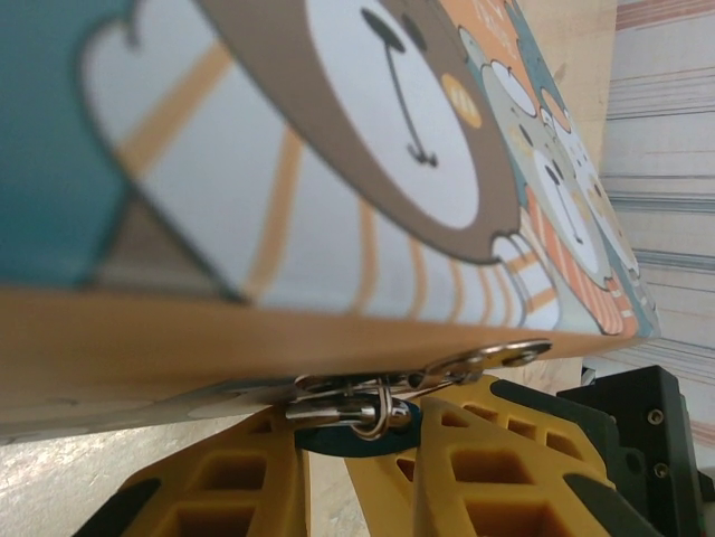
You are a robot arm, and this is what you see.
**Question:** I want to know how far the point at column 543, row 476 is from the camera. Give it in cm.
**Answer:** 6.2 cm

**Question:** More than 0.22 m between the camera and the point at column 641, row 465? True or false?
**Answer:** false

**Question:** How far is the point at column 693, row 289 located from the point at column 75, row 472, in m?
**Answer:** 0.659 m

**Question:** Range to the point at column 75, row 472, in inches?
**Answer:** 5.5 in

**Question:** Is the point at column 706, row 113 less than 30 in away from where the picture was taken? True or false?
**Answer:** true

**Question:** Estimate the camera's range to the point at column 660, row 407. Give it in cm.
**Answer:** 13.4 cm

